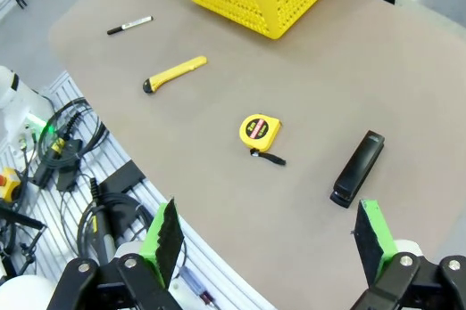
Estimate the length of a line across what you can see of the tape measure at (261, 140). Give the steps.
Real size ≈ 7.4 cm
Edge pixels: (258, 114), (263, 157)
Size in the image = √((263 - 258)² + (157 - 114)²) = 43 px
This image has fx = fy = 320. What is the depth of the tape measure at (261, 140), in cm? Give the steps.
Depth = focal length × real size / size in the image = 320 × 7.4 / 43 = 55.1 cm
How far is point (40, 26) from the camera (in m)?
2.683
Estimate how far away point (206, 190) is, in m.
0.514
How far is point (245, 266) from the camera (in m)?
0.440
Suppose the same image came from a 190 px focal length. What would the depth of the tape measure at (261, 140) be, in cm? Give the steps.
Depth = focal length × real size / size in the image = 190 × 7.4 / 43 = 32.7 cm
